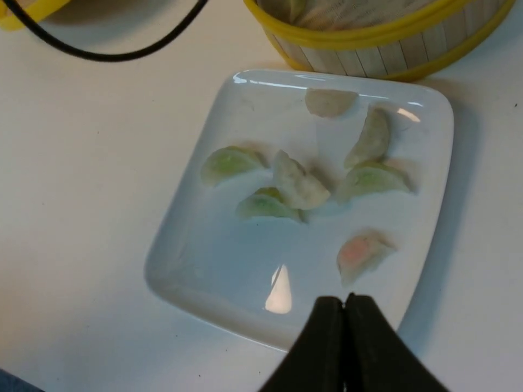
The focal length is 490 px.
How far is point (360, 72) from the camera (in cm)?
42.2
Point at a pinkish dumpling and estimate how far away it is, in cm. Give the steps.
Pixel: (358, 253)
Opposite edges: (339, 270), (384, 237)
Size in the image = √((384 - 339)² + (270 - 237)²) = 56 px
Real size ≈ 4.4 cm
Depth = focal length · real size / size in the image = 490 · 4.4 / 56 = 38.5 cm
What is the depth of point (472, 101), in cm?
40.4
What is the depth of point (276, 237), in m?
0.42
